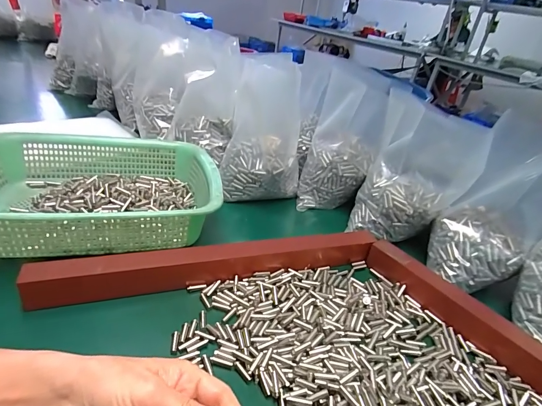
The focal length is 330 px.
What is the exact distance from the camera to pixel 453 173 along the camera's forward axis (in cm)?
43.1

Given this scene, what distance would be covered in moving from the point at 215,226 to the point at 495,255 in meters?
0.391

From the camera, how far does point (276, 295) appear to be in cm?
37.2

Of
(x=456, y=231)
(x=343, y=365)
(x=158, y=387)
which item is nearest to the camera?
(x=158, y=387)

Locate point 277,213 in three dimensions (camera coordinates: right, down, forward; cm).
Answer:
(1.1, 1.7, 55.2)

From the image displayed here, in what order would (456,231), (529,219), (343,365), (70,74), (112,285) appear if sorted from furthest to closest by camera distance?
(70,74)
(456,231)
(529,219)
(112,285)
(343,365)

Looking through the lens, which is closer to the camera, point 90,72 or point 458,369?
point 458,369

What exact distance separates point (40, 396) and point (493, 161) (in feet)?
1.612

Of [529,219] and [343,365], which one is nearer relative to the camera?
[343,365]

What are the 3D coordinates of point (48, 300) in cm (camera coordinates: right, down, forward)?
(-21.5, 9.4, 31.8)

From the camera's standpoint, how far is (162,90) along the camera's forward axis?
0.667 m

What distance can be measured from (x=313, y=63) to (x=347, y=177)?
9.22 inches

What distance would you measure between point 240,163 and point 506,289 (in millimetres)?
403

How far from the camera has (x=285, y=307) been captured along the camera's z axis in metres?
0.361

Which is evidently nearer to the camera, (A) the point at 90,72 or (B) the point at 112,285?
(B) the point at 112,285

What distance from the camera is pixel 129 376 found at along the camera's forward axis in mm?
212

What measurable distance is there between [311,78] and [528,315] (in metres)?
0.478

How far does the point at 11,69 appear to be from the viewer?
4.229 feet

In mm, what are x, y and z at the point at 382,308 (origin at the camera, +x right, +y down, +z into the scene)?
(128, 121, 376)

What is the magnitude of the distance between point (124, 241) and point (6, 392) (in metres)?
0.187

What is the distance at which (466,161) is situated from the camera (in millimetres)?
408

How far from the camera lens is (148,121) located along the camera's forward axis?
2.121ft

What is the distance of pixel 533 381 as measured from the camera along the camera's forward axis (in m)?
0.317
